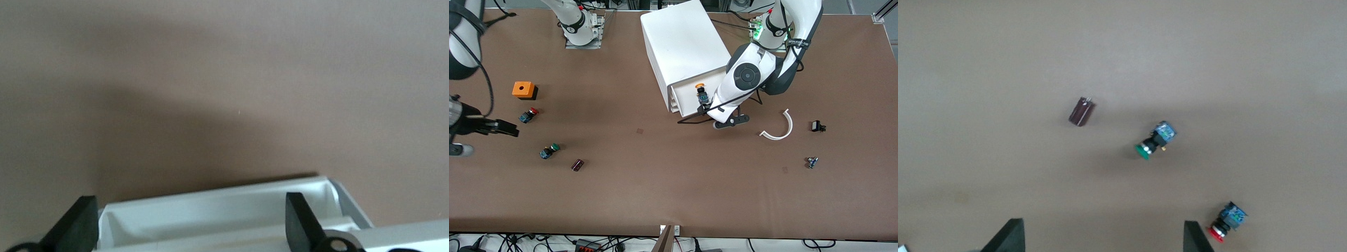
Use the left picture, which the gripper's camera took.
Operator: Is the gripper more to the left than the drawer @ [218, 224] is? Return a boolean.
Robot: True
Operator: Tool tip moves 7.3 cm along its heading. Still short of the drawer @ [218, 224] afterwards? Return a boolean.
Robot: True
